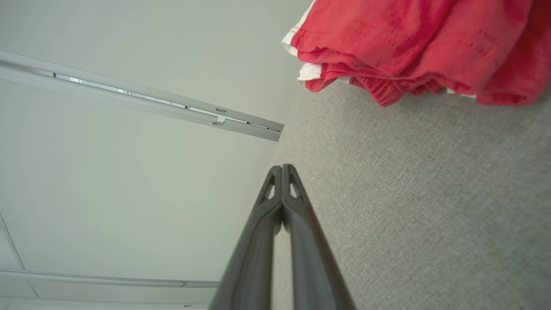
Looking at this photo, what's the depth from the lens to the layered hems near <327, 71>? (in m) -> About 0.146 m.
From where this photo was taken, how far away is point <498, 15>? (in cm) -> About 7.5 cm.
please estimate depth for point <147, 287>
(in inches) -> About 44.0 in.
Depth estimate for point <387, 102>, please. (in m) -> About 0.139 m.
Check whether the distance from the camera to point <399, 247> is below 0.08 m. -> No.
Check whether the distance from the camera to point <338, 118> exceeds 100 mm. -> Yes.
